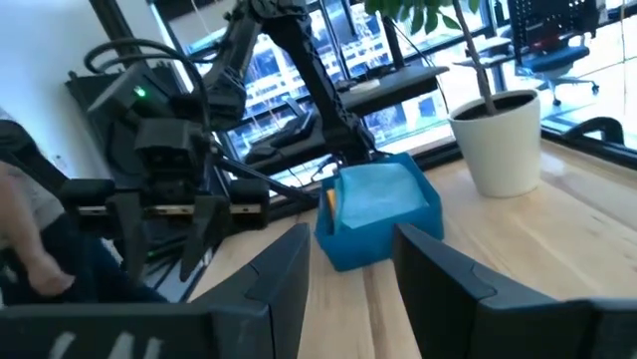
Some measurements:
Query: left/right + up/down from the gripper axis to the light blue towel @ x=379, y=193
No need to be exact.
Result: Right 8 cm and down 16 cm.
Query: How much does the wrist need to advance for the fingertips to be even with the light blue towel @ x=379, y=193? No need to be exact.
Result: 41 cm.
